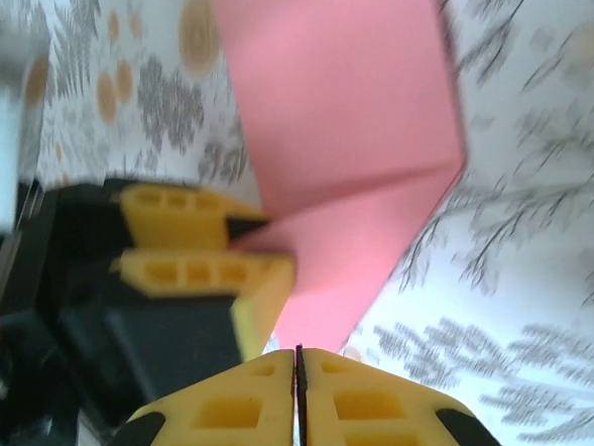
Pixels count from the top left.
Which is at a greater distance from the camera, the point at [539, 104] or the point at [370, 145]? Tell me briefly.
The point at [370, 145] is further away.
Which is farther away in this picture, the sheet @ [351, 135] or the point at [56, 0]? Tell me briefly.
It's the point at [56, 0].
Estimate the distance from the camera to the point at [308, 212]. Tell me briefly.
Its depth is about 16.2 cm.
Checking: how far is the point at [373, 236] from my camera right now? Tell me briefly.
Depth: 14.4 cm.
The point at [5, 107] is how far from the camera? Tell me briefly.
Depth: 8.6 cm.
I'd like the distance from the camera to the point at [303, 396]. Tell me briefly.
Depth: 7.1 cm.
